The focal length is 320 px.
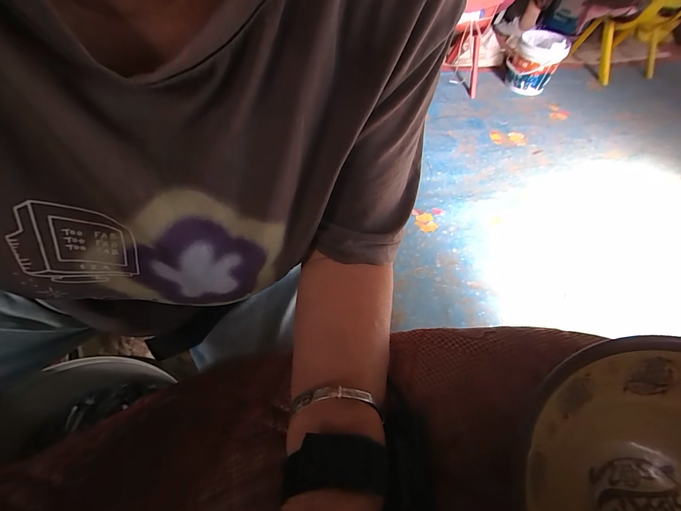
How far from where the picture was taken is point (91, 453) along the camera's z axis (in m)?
0.239

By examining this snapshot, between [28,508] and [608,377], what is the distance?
0.372 m

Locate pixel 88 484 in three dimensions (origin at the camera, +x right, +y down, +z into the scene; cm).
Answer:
(-16.9, 15.4, 21.6)

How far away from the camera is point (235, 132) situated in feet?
0.599

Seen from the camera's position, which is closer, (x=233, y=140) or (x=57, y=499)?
(x=233, y=140)

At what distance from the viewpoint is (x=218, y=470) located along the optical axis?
215 millimetres

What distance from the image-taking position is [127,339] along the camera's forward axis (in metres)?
0.467

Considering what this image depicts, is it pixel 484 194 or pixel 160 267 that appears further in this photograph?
pixel 484 194

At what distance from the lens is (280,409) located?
24.8cm

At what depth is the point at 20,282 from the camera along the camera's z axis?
0.210m

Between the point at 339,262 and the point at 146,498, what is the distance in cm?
20.5

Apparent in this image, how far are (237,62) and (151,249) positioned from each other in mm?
129

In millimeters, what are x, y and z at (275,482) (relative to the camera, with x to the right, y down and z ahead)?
(-42, 145, 205)

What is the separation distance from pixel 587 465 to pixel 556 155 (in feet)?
4.381

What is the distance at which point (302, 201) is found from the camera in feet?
0.779

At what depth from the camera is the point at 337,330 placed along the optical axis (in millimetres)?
236

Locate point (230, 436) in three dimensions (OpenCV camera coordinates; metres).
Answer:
(-0.080, 0.132, 0.234)

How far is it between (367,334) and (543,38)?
5.863ft

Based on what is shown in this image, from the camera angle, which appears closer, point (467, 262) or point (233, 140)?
point (233, 140)

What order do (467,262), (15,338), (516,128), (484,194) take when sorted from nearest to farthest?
(15,338)
(467,262)
(484,194)
(516,128)

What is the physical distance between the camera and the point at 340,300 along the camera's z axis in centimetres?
25.2

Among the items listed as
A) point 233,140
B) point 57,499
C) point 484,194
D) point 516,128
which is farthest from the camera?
point 516,128

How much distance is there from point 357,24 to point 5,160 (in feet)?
0.622
